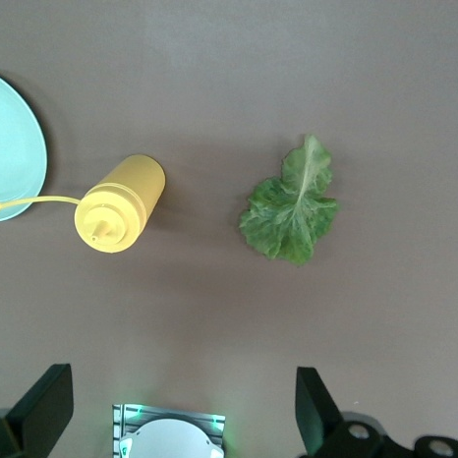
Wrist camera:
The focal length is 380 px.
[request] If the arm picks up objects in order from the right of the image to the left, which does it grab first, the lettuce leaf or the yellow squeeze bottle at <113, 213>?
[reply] the lettuce leaf
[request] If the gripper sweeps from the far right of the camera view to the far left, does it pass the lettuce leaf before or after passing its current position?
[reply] before
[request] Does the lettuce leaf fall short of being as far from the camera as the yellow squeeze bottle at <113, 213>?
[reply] no
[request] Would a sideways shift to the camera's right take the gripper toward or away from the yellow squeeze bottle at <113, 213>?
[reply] away from
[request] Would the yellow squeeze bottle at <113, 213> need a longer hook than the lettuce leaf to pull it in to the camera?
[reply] no
